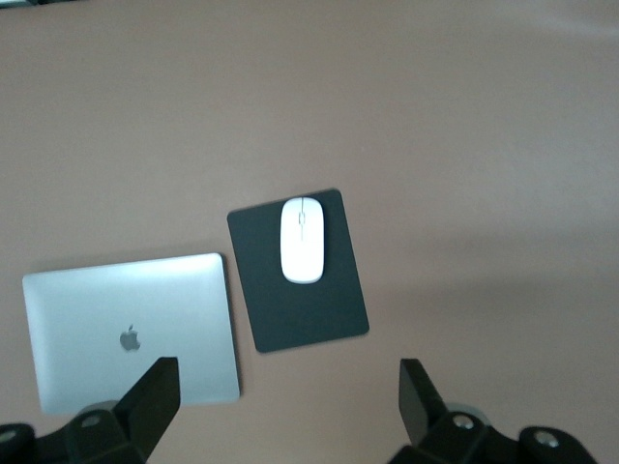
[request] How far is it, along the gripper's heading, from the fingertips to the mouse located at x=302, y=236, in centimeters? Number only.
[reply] 33.8
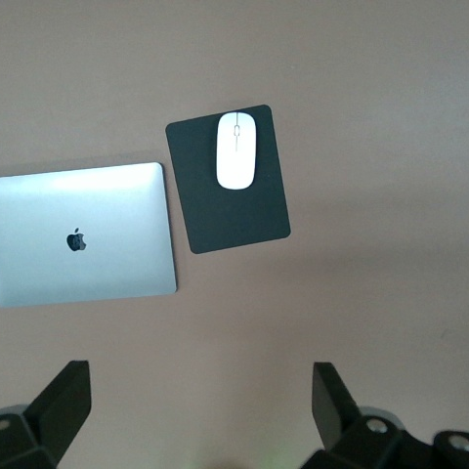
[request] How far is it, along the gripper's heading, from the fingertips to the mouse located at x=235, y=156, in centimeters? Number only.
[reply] 41.6
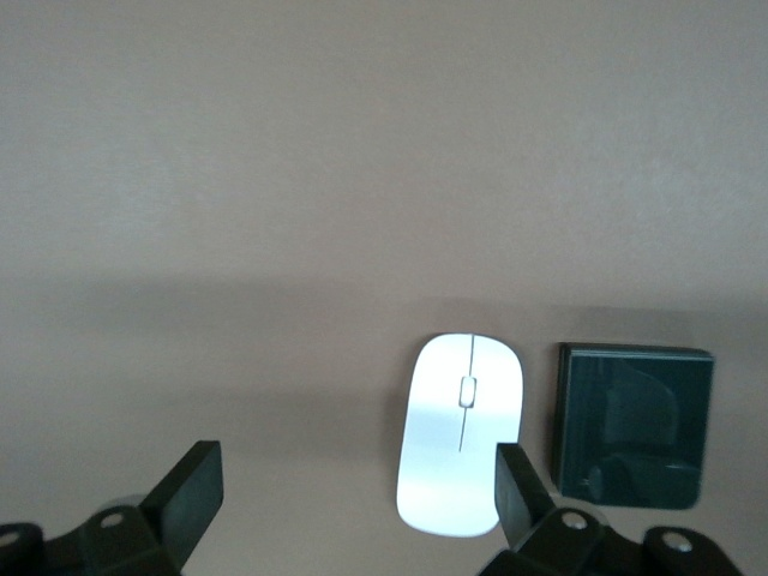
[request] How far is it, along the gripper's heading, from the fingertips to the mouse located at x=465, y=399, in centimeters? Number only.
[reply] 6.6
